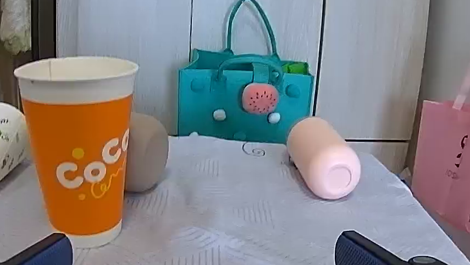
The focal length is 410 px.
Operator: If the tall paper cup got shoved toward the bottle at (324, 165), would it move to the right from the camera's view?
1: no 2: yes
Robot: 2
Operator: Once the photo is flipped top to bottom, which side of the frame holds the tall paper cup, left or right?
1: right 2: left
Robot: 2
